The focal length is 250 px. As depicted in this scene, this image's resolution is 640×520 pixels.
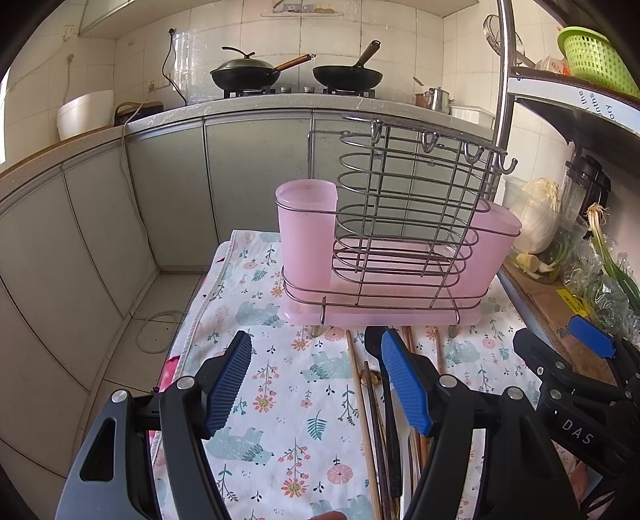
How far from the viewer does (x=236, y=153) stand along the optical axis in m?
0.781

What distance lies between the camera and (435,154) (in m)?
0.799

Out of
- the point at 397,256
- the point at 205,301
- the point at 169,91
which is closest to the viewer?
the point at 205,301

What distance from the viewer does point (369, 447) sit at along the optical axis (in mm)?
183

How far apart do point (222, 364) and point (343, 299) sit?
0.701 ft

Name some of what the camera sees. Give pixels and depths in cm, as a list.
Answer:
- floral cloth (279,421): 20.8 cm

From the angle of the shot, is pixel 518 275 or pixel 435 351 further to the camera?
pixel 518 275

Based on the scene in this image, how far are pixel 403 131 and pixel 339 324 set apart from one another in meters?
0.795

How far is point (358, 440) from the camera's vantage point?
19.3cm

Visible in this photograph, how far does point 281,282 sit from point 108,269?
2.651 ft

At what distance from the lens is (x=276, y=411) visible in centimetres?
21.7

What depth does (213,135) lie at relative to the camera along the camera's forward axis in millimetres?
731

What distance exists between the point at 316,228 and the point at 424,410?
18.1 cm

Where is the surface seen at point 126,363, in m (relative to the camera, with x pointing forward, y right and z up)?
(0.685, -0.734, -0.350)

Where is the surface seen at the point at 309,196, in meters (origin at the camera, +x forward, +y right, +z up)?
(0.213, -0.008, 0.067)

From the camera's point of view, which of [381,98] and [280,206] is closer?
[280,206]

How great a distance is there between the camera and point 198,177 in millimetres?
821

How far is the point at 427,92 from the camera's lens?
87.9 cm
